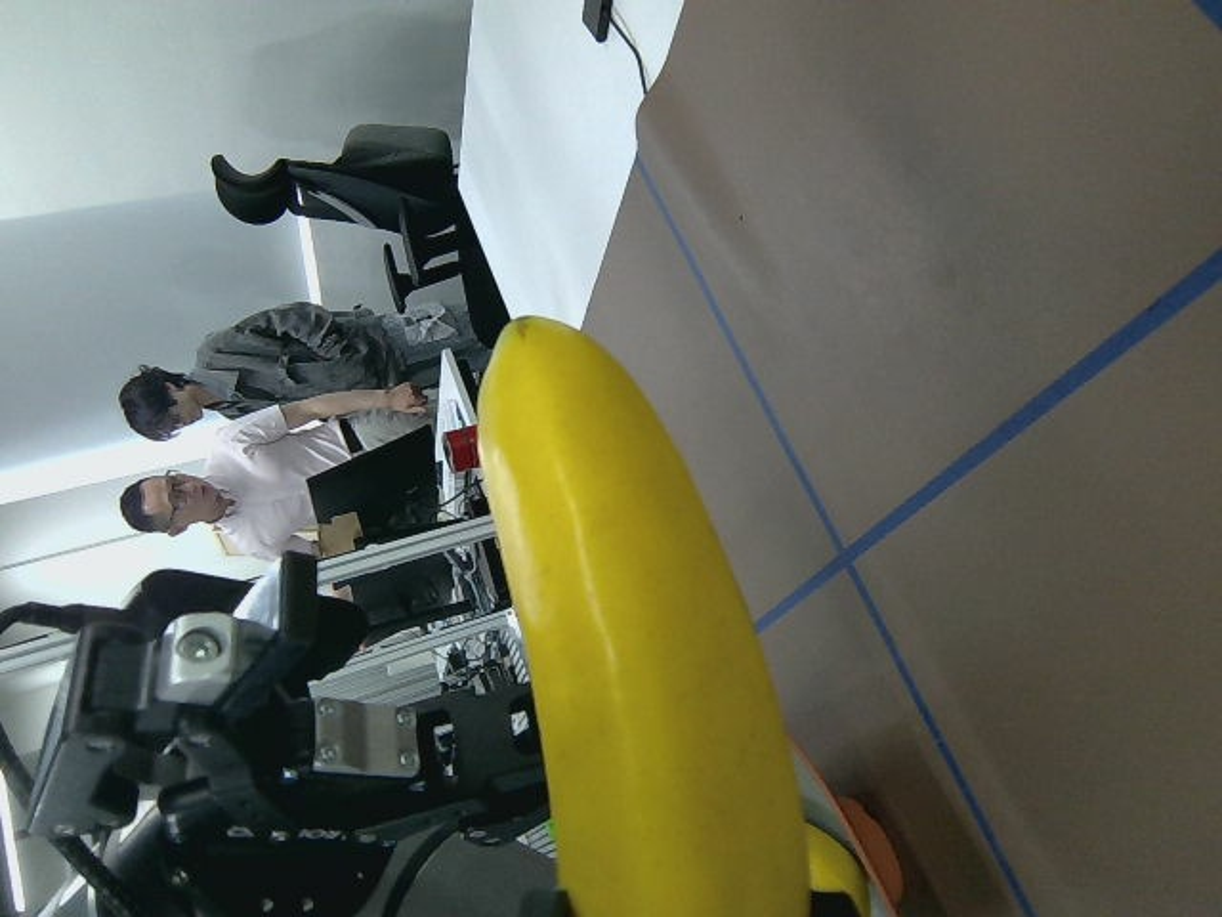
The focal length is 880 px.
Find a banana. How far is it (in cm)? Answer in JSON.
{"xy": [676, 812], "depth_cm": 15.1}
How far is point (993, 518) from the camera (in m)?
0.502
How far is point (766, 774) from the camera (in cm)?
16.1
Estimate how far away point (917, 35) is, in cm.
46.5
